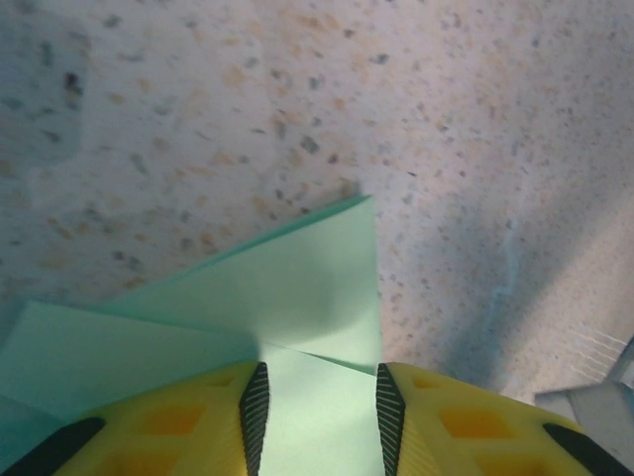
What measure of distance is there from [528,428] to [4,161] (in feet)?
0.283

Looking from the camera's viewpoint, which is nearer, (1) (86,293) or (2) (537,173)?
(1) (86,293)

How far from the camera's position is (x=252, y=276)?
3.27 inches

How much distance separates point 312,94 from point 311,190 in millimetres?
21

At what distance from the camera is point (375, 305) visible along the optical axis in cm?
11.5

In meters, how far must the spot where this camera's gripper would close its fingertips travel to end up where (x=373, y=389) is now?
0.040

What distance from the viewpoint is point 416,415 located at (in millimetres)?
64

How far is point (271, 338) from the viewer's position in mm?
91

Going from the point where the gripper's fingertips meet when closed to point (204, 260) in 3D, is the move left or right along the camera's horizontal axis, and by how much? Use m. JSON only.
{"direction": "left", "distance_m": 0.023}

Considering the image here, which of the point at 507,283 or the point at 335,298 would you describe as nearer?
the point at 335,298

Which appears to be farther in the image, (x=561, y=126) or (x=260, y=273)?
(x=561, y=126)

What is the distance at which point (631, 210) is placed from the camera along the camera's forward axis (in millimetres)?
293

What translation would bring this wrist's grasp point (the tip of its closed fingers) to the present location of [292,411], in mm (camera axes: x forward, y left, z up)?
(11, 8, -13)

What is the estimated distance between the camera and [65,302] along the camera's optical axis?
6.2cm

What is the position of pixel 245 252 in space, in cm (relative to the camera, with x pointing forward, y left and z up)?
(8.1, 1.5, -0.3)

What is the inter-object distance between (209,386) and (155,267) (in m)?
0.025

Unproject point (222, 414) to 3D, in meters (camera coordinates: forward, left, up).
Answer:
(0.064, 0.016, -0.029)

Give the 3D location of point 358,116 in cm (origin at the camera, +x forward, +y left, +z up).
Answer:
(9.1, -1.0, 2.8)

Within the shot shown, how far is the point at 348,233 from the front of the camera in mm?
99

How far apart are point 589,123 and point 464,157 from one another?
110 millimetres

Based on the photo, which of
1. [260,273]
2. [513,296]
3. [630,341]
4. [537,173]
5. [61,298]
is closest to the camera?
[61,298]

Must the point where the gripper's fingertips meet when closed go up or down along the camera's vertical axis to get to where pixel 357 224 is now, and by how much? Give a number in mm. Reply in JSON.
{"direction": "up", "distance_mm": 38}

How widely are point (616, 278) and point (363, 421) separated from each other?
316 millimetres

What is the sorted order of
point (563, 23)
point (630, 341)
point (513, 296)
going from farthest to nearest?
point (630, 341) > point (513, 296) > point (563, 23)

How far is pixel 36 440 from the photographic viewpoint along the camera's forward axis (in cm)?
6.5

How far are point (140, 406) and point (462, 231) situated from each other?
11.3 cm

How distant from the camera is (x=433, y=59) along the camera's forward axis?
102 millimetres
